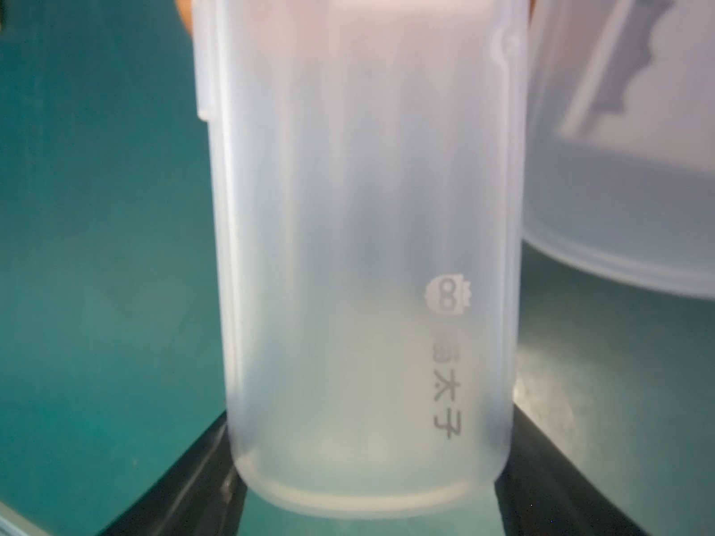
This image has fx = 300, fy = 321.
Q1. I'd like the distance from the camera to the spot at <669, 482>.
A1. 11.7 cm

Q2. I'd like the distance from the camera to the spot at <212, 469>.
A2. 7.9 cm

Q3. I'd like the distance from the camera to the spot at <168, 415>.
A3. 18.6 cm

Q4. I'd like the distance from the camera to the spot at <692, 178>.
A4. 10.1 cm

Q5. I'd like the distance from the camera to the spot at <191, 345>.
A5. 17.3 cm

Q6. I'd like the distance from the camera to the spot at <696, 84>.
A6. 9.6 cm

